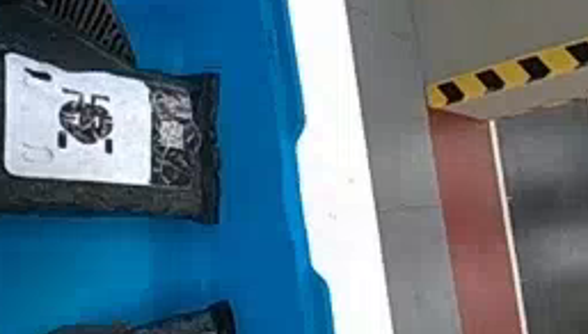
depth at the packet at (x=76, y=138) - 0.23 metres.
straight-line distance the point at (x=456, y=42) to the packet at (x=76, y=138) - 2.26 metres.
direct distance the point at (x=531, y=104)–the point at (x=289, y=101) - 2.57 metres.
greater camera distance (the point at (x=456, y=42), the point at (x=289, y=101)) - The point at (x=456, y=42).
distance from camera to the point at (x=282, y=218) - 0.27 metres.
